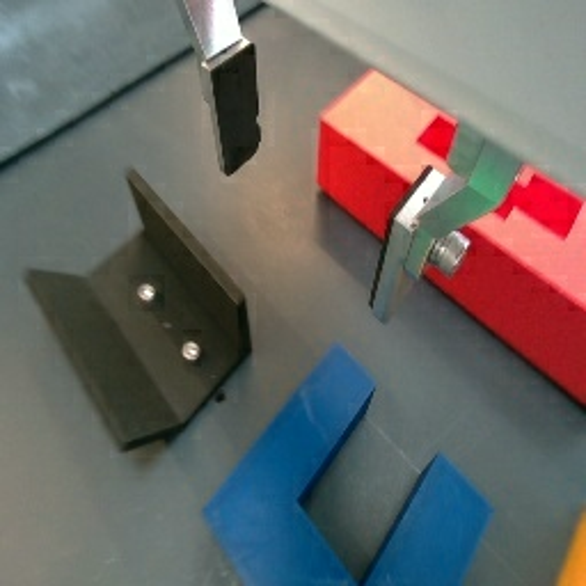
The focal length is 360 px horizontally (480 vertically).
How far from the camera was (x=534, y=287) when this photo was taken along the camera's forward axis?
0.674ft

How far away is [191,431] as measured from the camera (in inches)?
8.55

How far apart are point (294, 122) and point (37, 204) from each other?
0.773ft

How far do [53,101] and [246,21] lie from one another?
0.229 m

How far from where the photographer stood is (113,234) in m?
0.288

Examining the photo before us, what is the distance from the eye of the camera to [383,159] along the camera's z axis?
0.244 metres

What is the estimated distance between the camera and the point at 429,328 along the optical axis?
0.247 metres

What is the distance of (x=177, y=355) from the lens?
23.2cm

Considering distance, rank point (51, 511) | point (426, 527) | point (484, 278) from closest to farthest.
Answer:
point (426, 527) < point (51, 511) < point (484, 278)

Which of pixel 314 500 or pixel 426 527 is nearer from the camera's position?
pixel 426 527

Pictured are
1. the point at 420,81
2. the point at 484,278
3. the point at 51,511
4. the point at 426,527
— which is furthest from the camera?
the point at 484,278

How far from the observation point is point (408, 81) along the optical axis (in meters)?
0.069

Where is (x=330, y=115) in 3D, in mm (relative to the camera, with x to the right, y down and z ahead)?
(33, -99, 265)

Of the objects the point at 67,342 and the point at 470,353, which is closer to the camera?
the point at 67,342

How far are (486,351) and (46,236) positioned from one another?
339 mm

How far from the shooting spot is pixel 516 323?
0.226 m

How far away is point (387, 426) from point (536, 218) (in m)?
0.155

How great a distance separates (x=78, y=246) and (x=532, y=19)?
30.6cm

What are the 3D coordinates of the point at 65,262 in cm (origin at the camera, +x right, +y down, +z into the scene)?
(-17.2, -1.8, 27.6)

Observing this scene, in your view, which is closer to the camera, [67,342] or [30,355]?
[67,342]

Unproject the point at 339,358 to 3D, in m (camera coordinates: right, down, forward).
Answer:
(0.031, 0.028, 0.205)

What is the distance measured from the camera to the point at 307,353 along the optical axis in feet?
0.786

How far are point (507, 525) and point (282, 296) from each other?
168mm
